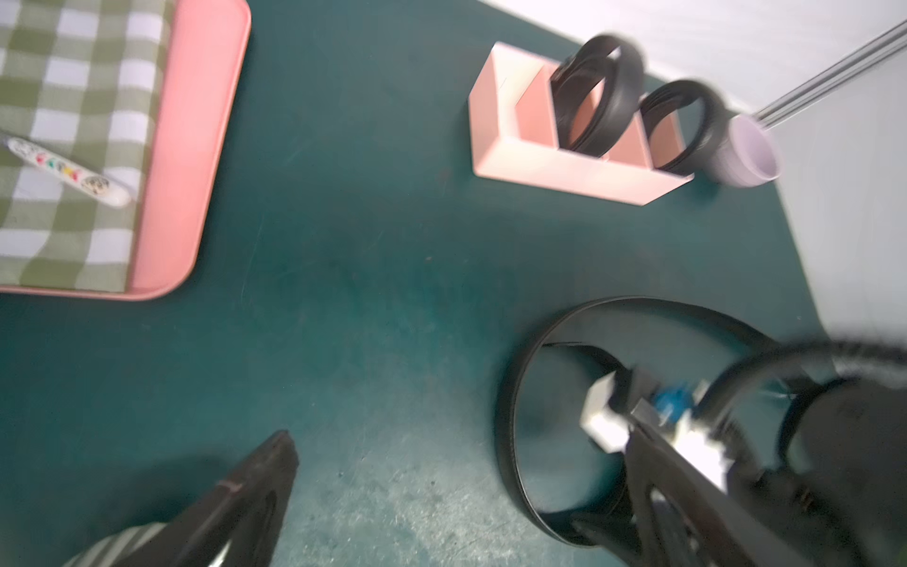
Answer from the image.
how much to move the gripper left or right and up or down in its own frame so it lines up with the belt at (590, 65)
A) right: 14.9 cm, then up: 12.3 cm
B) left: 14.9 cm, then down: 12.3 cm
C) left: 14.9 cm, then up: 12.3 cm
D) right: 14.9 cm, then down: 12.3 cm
A)
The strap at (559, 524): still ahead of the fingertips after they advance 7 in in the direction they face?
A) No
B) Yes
A)
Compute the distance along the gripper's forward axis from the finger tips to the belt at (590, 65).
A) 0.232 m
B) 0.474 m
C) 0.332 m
C)
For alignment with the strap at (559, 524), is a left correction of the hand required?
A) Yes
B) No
B)
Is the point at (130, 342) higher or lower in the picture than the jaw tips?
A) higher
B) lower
A)
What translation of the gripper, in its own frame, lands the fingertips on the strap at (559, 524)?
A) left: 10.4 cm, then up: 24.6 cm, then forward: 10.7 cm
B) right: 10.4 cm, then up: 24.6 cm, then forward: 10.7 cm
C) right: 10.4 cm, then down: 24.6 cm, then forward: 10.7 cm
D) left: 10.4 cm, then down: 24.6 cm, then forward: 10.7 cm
C)
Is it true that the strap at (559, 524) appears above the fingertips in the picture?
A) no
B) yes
A)
